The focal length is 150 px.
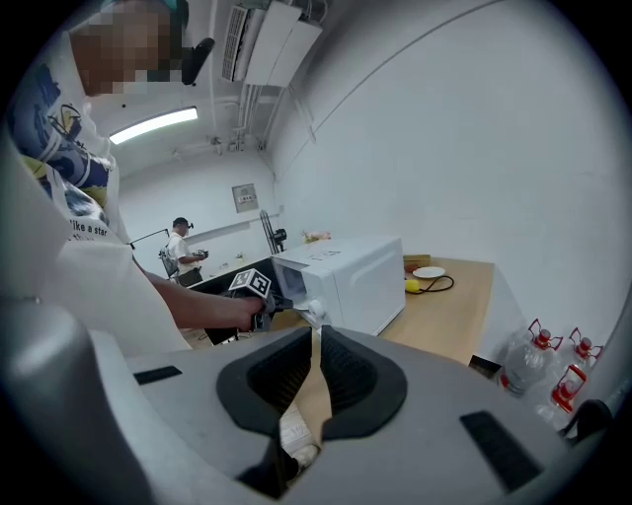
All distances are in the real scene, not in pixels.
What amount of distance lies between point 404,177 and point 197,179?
3.394m

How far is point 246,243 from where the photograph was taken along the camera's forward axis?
2.862 metres

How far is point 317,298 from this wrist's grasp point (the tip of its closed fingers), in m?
0.196

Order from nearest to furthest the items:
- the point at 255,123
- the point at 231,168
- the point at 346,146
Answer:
the point at 346,146, the point at 255,123, the point at 231,168

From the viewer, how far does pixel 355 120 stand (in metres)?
0.992

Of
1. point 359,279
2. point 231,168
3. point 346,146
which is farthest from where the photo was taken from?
point 231,168

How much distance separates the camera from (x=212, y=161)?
2394 mm

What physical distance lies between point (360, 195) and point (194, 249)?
9.759 ft

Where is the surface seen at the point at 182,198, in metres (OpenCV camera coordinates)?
(-2.569, -1.022, 2.175)

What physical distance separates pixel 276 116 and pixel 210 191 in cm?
186.9

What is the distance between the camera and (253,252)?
115.66 inches

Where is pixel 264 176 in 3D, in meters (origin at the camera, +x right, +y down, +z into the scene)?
(-1.155, -1.667, 2.949)

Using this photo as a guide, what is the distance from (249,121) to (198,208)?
183.8 cm

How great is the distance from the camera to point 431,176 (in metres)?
0.691

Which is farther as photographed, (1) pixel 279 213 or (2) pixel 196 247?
(1) pixel 279 213

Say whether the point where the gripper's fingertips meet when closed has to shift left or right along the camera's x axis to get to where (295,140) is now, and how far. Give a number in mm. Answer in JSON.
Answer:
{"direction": "left", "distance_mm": 300}

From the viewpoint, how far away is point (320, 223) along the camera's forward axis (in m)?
1.898

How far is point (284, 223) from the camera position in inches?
118.93

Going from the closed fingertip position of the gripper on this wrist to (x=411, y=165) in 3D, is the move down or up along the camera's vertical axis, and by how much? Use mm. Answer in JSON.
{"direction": "up", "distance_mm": 605}

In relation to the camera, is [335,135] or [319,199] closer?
[335,135]

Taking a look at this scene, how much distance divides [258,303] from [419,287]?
1.880ft

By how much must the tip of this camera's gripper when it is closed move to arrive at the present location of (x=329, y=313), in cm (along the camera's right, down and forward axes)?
(3.1, 6.5, 17.0)

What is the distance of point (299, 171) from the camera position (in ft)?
6.497

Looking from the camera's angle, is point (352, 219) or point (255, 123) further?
point (255, 123)

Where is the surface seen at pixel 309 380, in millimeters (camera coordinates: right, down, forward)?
(-18, 305, 290)

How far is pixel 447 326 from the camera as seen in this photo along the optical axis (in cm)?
31.9

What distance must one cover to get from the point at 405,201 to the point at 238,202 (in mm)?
2944
